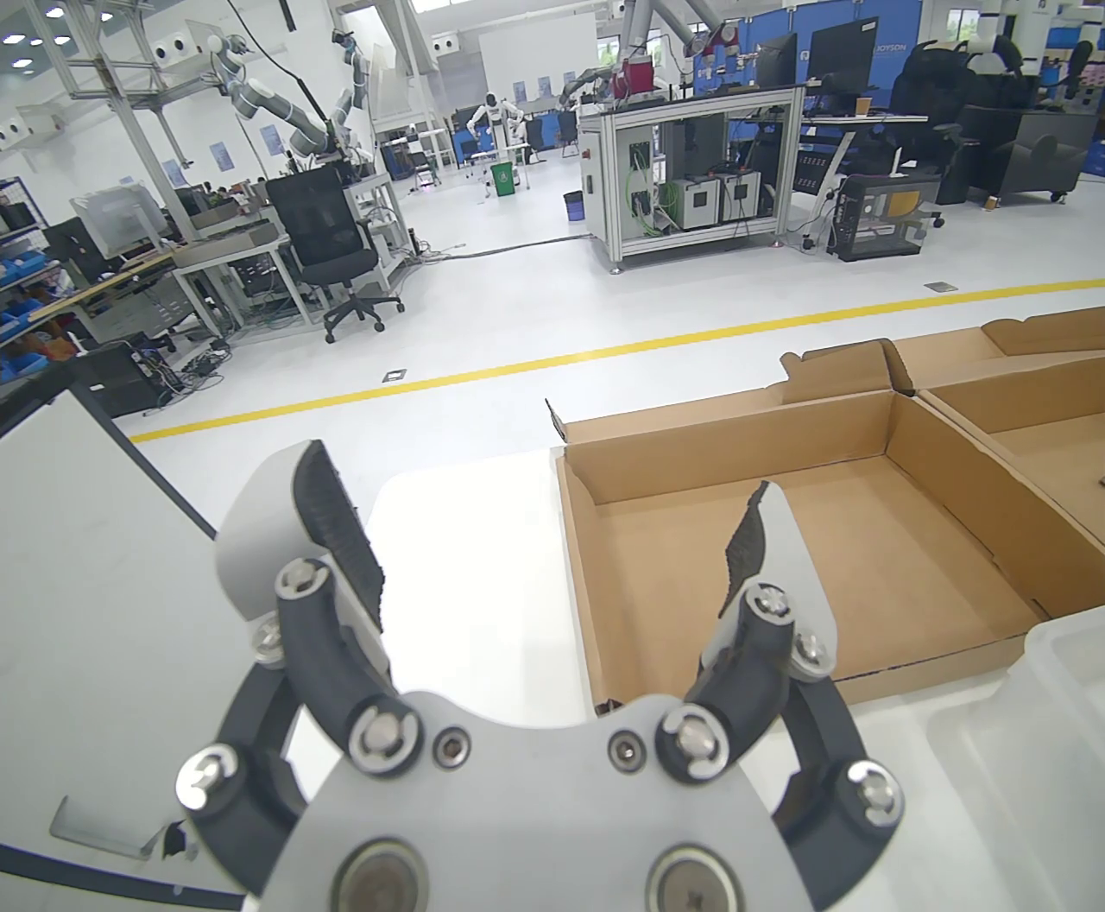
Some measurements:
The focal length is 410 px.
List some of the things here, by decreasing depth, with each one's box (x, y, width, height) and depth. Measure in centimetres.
1. black office chair: [558, 111, 21, 46], 557.9 cm
2. black office chair: [525, 117, 19, 47], 554.1 cm
3. green trash bin: [490, 162, 25, 35], 545.7 cm
4. whiteboard: [479, 12, 119, 90], 488.9 cm
5. blue trash bin: [564, 191, 21, 31], 399.4 cm
6. black computer monitor: [175, 187, 33, 30], 329.5 cm
7. black office chair: [267, 166, 138, 177], 272.8 cm
8. black computer tower: [66, 341, 105, 77], 251.3 cm
9. black computer monitor: [756, 32, 42, 56], 246.2 cm
10. black computer tower: [829, 174, 112, 88], 237.1 cm
11. black computer monitor: [807, 17, 72, 80], 214.0 cm
12. open cardboard box: [558, 341, 547, 363], 29.7 cm

